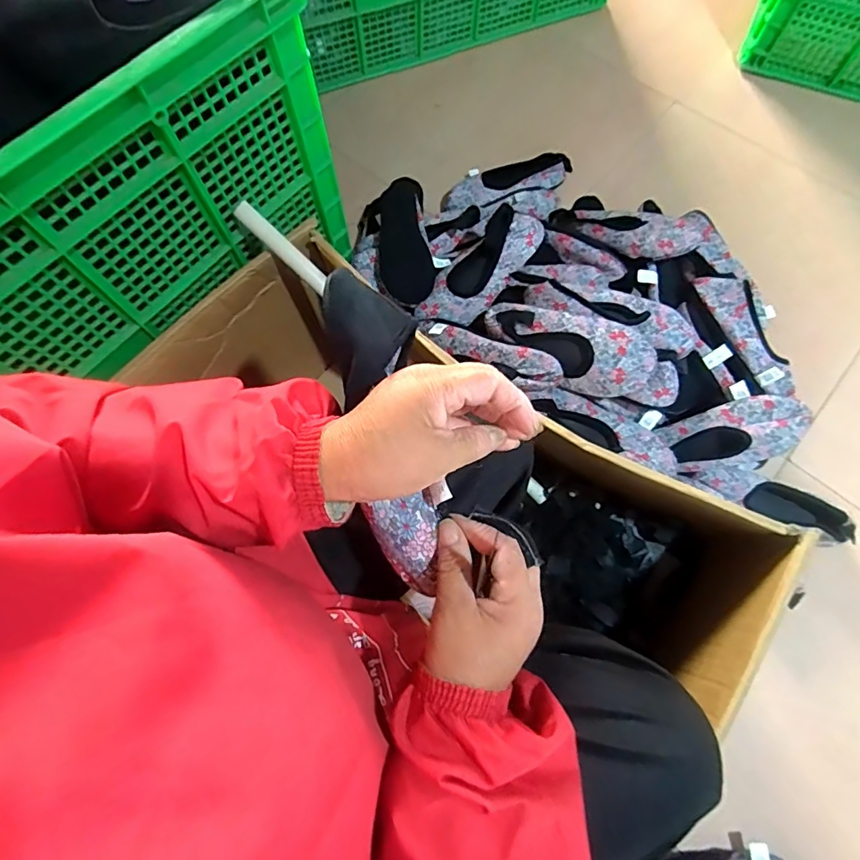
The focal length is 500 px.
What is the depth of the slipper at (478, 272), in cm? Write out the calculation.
Opposite edges: (513, 209), (420, 319)
Actual size across the view ≈ 23.7 cm
Apparent size = sqrt((513 - 420)^2 + (319 - 209)^2) = 144 px
Depth = focal length * actual size / apparent size = 500 * 23.7 / 144 = 82.3 cm
